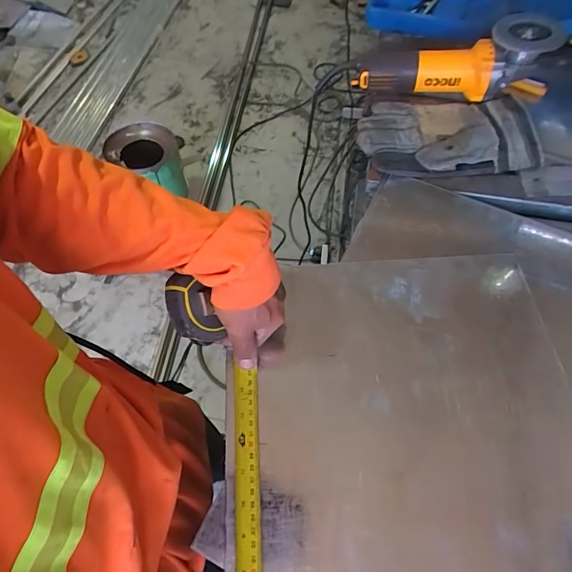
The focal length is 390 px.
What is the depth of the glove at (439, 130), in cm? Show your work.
Edges: (356, 142), (536, 130)
Real size ≈ 26.4 cm
Size in pixels = √((536 − 356)² + (142 − 130)²) = 180 px
Distance = focal length × real size / size in pixels = 390 × 26.4 / 180 = 57.2 cm
